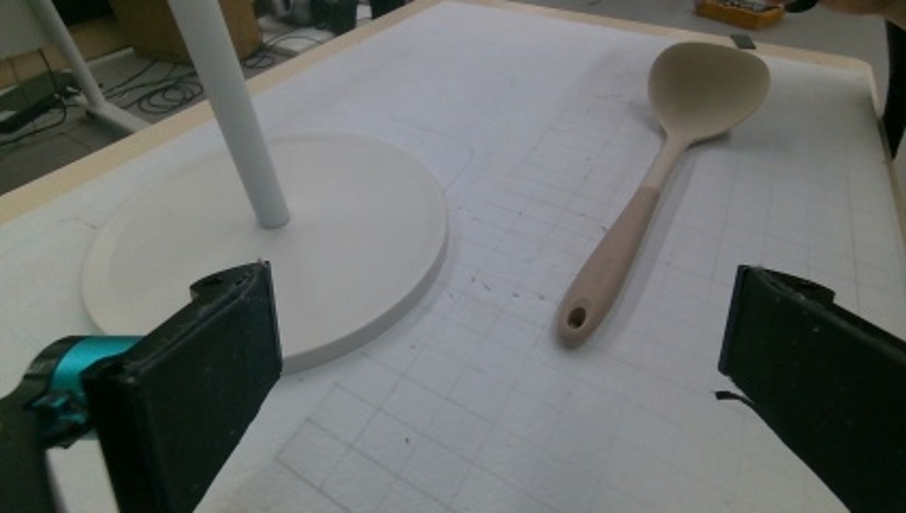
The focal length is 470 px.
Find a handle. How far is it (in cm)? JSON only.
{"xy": [592, 293], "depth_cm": 23.7}
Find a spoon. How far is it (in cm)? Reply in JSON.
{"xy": [708, 80], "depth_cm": 37.0}
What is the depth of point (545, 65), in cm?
48.8
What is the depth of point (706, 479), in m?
0.185
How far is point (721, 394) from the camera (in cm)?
20.9
